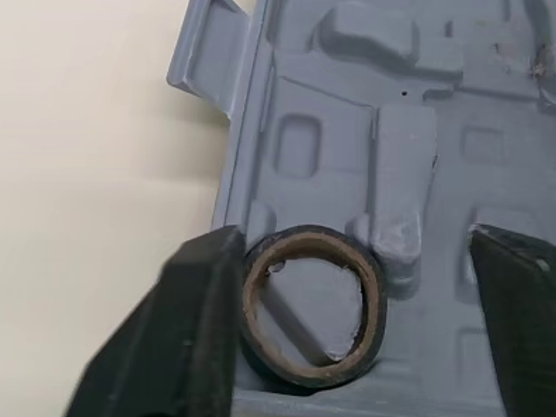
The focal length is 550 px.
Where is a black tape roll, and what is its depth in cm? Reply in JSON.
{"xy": [323, 243], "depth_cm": 15.4}
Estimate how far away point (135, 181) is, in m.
0.175
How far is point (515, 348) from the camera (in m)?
0.076
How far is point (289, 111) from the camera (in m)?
0.181
